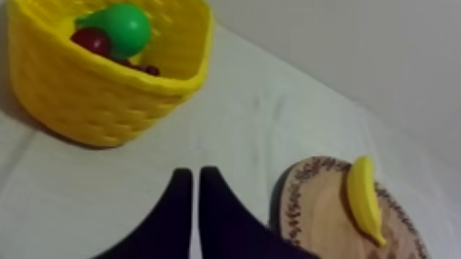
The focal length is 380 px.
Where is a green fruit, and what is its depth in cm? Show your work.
Location: (122, 20)
Edge pixels: (104, 10), (142, 49)
Size in pixels = sqrt((142 - 104)**2 + (49 - 10)**2) = 54 px
Physical size ~ 6.4 cm
Distance from the camera = focal length * physical size / size in pixels = 380 * 6.4 / 54 = 45.0 cm
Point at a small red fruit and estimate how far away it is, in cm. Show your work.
Location: (90, 37)
Edge pixels: (77, 31), (110, 47)
Size in pixels = sqrt((110 - 77)**2 + (47 - 31)**2) = 37 px
Physical size ~ 3.9 cm
Distance from the camera = focal length * physical size / size in pixels = 380 * 3.9 / 37 = 40.1 cm
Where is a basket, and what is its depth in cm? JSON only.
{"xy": [96, 100], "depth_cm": 28.7}
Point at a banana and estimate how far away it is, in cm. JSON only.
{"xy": [361, 191], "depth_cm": 43.8}
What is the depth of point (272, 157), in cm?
45.4
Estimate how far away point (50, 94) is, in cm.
29.1
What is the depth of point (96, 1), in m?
0.445
